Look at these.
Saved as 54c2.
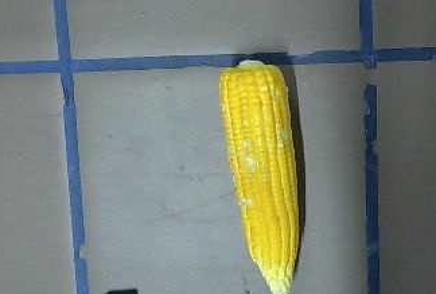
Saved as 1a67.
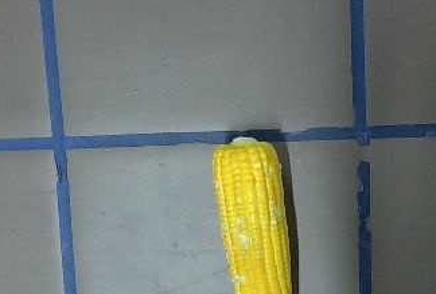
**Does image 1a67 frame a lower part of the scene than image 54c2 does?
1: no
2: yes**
1

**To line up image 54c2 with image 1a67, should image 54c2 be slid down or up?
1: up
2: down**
2

